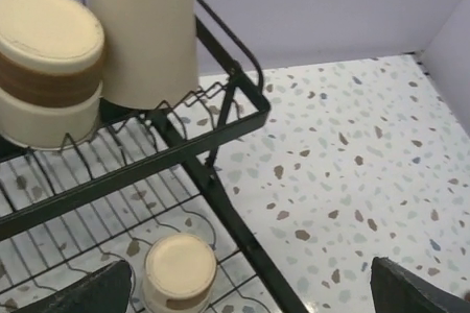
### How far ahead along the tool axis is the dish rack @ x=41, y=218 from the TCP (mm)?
67mm

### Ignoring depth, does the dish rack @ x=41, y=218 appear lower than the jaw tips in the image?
no

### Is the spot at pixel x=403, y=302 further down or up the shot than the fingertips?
down

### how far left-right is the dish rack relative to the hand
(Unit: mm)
left 126mm

